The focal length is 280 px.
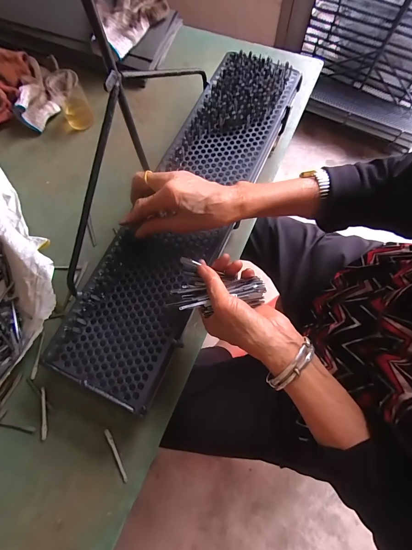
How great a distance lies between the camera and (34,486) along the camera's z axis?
1.170 ft

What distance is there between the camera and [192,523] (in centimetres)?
84.1

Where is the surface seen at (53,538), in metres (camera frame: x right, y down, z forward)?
(-0.186, 0.321, 0.338)

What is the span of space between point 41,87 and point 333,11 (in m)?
1.187

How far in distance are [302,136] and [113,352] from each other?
1.242 meters

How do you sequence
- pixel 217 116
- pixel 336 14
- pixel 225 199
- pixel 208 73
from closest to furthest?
pixel 225 199, pixel 217 116, pixel 208 73, pixel 336 14

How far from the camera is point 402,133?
3.708ft

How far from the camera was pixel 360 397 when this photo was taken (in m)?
0.316

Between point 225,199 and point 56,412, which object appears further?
point 56,412

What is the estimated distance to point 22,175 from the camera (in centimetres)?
51.4

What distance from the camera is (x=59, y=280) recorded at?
0.455 metres

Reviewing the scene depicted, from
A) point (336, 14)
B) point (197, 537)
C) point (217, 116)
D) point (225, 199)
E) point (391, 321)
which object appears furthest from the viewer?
point (336, 14)

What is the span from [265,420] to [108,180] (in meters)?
0.477

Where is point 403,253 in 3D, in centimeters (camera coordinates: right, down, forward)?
(27.7, -3.0, 38.8)

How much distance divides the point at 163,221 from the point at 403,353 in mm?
282

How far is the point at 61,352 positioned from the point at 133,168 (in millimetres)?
342

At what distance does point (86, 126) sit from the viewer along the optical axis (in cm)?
55.2

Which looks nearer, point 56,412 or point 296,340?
point 296,340

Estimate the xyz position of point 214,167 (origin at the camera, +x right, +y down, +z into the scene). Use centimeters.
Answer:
(1.3, -16.5, 42.7)

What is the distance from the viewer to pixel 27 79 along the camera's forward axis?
1.835 ft

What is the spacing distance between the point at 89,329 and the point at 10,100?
543mm

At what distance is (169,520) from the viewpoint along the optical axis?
836 mm
